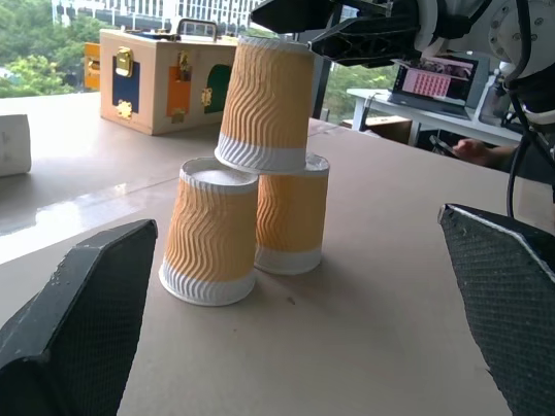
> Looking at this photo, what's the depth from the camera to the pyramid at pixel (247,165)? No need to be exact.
28 cm.
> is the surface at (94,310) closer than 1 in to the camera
No.
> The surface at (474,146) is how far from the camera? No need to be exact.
107 cm.
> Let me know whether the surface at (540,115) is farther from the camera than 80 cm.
No.
